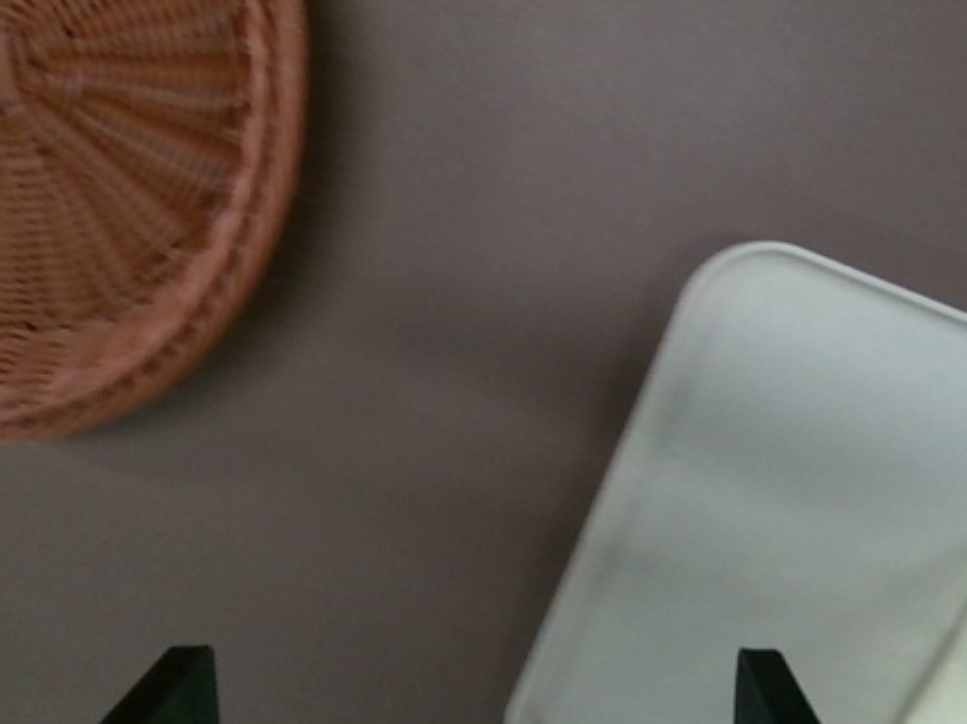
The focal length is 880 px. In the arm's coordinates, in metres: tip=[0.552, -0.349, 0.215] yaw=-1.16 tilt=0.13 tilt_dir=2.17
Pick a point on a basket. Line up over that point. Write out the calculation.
Basket: pixel (60, 19)
Going straight down, the gripper lands at: (583, 406)
Gap right in the image ≈ -0.210 m
Gap up in the image ≈ 0.159 m
Image right, in the arm's axes = (cos(yaw), sin(yaw)) = (cos(-1.16), sin(-1.16)) = (0.399, -0.917)
Image up, in the arm's axes = (-sin(yaw), cos(yaw)) = (0.917, 0.399)
Move = gap right · image right + gap up · image up = -0.210 · (0.399, -0.917) + 0.159 · (0.917, 0.399) = (0.062, 0.256) m
New position = tip + move = (0.552, -0.349) + (0.062, 0.256) = (0.614, -0.093) m
Length of the move = √(0.062² + 0.256²) = 0.263 m
Lined up before moving (within 0.02 m)? 0.263 ≥ 0.02, so no
